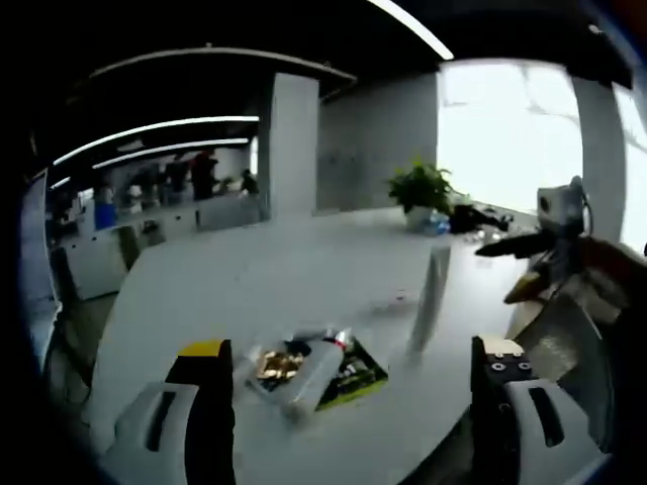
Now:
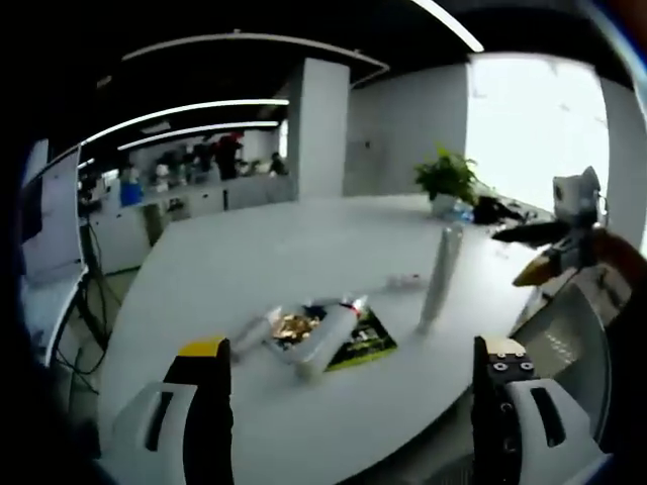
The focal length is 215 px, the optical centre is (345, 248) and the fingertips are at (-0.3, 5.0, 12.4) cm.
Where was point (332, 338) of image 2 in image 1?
[320, 375]
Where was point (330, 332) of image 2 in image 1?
[316, 372]
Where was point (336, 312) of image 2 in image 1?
[320, 348]
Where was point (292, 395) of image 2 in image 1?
[283, 440]
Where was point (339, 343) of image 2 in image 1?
[327, 379]
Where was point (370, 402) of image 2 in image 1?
[368, 438]
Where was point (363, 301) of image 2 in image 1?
[347, 333]
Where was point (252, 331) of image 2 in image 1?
[234, 372]
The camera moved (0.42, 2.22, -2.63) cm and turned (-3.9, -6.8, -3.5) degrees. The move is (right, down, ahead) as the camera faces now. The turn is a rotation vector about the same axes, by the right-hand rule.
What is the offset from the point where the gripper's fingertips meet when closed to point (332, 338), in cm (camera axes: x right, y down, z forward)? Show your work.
Match in image 1: (320, 375)
Lens distortion: too large to triangulate
Depth by eye ≈ 26.9 cm
Right of the camera ≈ -1.6 cm
Down from the camera ≈ 12.0 cm
From the fingertips = (right, down, depth) − fingertips = (-1.6, 12.0, 26.9) − (-0.3, 5.0, 12.4) = (-1.3, 7.0, 14.5) cm
Would the fingertips close on that exact spot? no
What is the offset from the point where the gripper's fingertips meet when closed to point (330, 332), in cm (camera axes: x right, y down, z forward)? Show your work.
Match in image 1: (316, 372)
Lens distortion: too large to triangulate
Depth by eye ≈ 27.3 cm
Right of the camera ≈ -2.0 cm
Down from the camera ≈ 11.4 cm
From the fingertips = (right, down, depth) − fingertips = (-2.0, 11.4, 27.3) − (-0.3, 5.0, 12.4) = (-1.7, 6.4, 14.9) cm
Would the fingertips close on that exact spot? no
